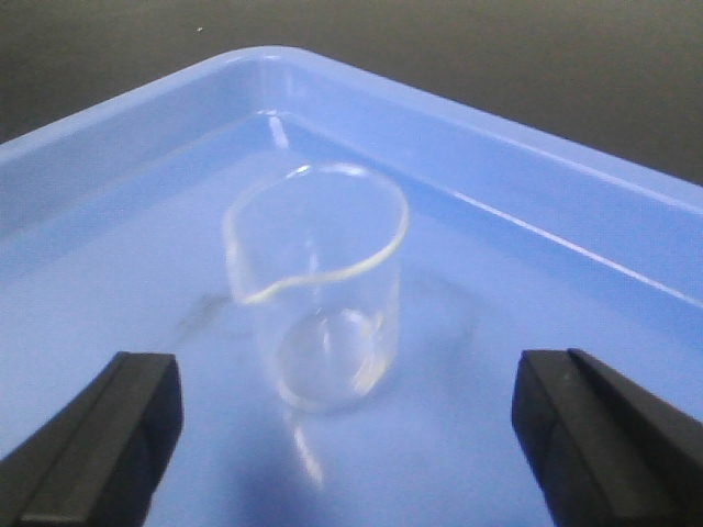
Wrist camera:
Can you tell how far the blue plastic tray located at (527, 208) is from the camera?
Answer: 20.9 cm, roughly.
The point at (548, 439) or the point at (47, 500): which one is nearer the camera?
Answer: The point at (47, 500) is nearer the lens.
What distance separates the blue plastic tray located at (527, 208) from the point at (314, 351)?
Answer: ~9.8 cm
